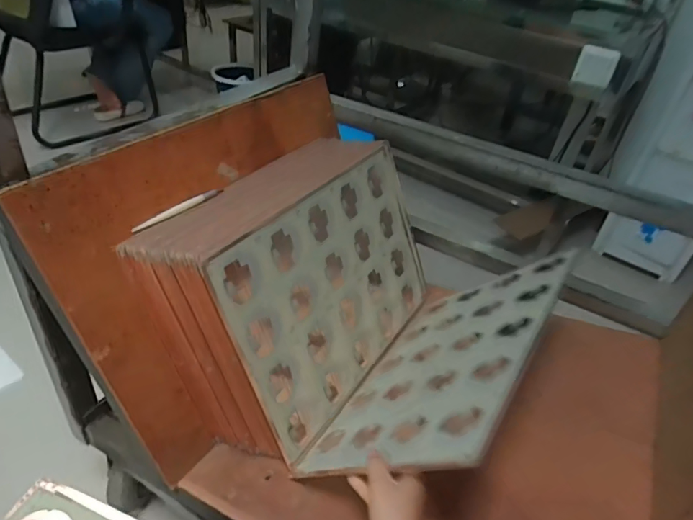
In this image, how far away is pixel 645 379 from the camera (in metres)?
0.69

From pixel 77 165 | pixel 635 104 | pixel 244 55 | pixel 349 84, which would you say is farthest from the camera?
pixel 244 55

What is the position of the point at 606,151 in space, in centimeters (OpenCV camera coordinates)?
(88.4, -36.9, 160.3)

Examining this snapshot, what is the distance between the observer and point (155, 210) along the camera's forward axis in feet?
2.04

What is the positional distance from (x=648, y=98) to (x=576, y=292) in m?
0.90

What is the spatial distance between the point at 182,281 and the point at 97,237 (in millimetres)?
113

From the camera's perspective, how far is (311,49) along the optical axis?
2.792 ft

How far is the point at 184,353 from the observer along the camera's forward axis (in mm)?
628

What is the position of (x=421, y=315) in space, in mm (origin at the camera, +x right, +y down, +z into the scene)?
(143, 107, 901)

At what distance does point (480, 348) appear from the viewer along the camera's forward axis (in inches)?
23.98

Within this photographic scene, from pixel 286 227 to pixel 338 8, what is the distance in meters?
1.10

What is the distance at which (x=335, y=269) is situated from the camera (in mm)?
733

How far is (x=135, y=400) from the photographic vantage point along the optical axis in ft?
1.99

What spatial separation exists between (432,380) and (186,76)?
248.6cm

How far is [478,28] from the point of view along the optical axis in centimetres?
169.7

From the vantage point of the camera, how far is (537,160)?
2.535 feet

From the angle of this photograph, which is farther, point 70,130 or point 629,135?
point 70,130

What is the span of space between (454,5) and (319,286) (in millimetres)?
1380

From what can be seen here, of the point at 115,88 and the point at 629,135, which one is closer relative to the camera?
the point at 629,135

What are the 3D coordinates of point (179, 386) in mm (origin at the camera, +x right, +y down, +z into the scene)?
(-229, 174, 647)

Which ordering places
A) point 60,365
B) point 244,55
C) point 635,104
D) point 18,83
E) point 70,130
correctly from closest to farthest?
point 60,365
point 635,104
point 18,83
point 70,130
point 244,55

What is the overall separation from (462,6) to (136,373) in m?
1.58

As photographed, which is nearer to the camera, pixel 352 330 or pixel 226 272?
pixel 226 272
